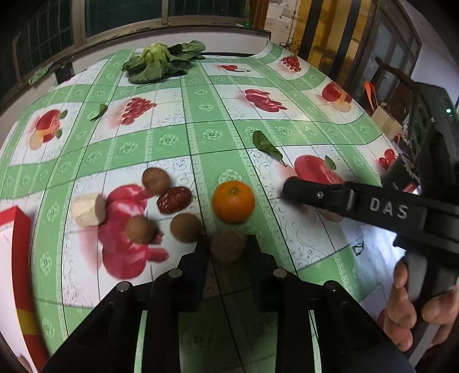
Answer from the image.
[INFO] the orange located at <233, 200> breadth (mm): 31
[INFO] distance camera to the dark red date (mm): 132
